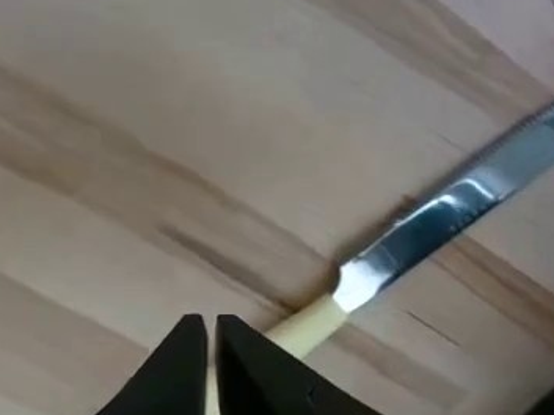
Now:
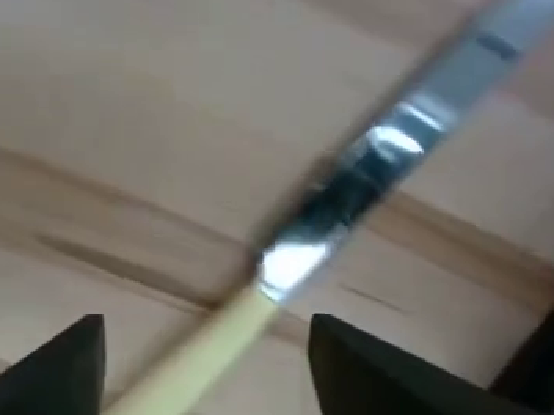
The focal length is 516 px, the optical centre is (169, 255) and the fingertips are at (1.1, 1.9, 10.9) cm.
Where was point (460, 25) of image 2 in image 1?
[542, 106]
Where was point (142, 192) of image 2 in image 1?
[251, 201]
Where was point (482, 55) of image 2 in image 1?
[549, 137]
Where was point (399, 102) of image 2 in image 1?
[467, 170]
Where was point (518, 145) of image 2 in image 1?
out of view
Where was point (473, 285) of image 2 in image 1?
[517, 327]
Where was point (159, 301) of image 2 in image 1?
[249, 298]
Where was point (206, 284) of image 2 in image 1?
[291, 290]
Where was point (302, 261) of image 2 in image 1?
[372, 283]
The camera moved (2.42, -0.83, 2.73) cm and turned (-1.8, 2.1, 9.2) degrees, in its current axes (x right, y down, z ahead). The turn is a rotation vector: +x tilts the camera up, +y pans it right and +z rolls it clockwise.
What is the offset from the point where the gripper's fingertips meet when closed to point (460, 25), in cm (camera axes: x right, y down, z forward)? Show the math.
Same point in image 1: (542, 106)
Lens distortion: small, but the shift is too small to rely on once the turn is undone
Estimated depth ≈ 12.0 cm
Right of the camera = (x − centre x) × depth / focal length = (460 − 169) × 12.0 / 516 = 6.8 cm
Down from the camera = (y − centre y) × depth / focal length = (25 − 255) × 12.0 / 516 = -5.3 cm
From the fingertips = (right, down, depth) − fingertips = (6.8, -5.3, 12.0) − (1.1, 1.9, 10.9) = (5.7, -7.2, 1.1) cm
Between the fingers? no
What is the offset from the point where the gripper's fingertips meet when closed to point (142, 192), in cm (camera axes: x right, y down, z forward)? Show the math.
Same point in image 1: (251, 201)
Lens distortion: small
With the camera's turn undone = (251, 201) rotated by (1.8, -2.1, -9.2) degrees = (221, 174)
Parallax in x = 221 − 142 = 79 px
Pixels from centre = 221 − 169 = 52 px
Depth = (focal length × move right − pixels from centre × move ahead) / parallax = (516 × 2.42 − 52 × 2.73) / 79 = (1248.72 − 141.96) / 79 = 1106.76 / 79 = 14.0 cm
Right of the camera = (x − centre x) × depth / focal length = (142 − 169) × 14.0 / 516 = -0.7 cm
Down from the camera = (y − centre y) × depth / focal length = (192 − 255) × 14.0 / 516 = -1.7 cm
From the fingertips = (right, down, depth) − fingertips = (-0.7, -1.7, 14.0) − (1.1, 1.9, 10.9) = (-1.8, -3.6, 3.1) cm
Between the fingers? no
